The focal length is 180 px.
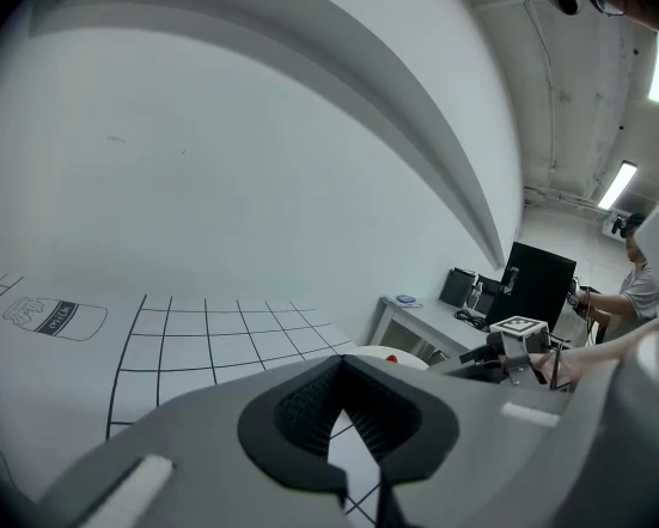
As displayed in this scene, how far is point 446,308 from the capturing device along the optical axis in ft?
3.002

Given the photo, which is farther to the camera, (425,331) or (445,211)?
(445,211)

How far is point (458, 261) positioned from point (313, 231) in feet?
3.874

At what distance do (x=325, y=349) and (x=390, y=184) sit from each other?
563 millimetres

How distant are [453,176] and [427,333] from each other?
2.588 ft

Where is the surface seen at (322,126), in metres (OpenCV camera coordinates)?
(-0.025, -0.361, 0.413)

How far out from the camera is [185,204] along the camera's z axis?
320 mm

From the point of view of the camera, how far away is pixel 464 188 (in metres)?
0.818

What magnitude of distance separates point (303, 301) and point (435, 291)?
937mm

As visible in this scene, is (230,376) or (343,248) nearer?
(230,376)

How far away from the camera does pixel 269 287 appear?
47.2 centimetres

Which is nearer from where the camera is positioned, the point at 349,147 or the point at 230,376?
the point at 230,376

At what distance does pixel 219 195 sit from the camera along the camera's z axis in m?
0.351

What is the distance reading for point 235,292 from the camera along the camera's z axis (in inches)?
16.57

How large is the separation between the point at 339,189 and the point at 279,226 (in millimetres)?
199

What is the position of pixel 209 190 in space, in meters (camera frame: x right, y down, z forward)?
(-0.254, -0.155, 0.338)

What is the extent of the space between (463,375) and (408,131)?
761mm

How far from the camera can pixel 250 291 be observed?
44.3 cm

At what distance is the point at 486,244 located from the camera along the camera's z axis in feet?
4.765

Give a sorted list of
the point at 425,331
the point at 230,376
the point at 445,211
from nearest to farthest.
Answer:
the point at 230,376 → the point at 425,331 → the point at 445,211

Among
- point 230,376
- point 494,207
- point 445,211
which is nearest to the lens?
point 230,376

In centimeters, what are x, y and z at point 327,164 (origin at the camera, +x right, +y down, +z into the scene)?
(-1.0, -26.8, 45.5)

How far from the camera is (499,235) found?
1235 mm
